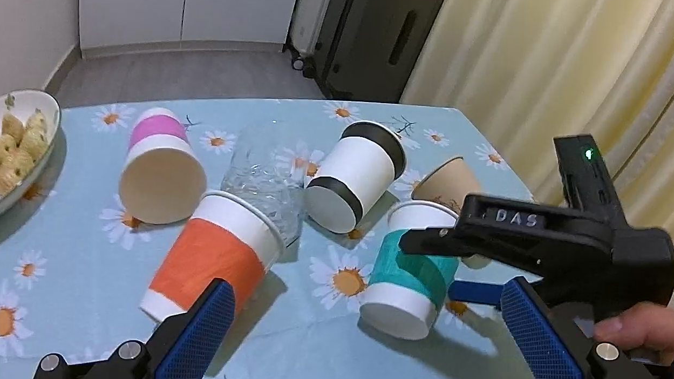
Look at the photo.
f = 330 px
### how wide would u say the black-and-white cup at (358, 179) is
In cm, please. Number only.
6.1

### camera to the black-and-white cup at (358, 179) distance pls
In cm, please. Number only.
28.1

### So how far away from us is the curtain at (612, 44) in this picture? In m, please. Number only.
0.660

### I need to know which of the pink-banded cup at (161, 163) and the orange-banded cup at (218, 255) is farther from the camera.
pink-banded cup

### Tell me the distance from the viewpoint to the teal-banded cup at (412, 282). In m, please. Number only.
0.221

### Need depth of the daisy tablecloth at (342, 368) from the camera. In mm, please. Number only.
215

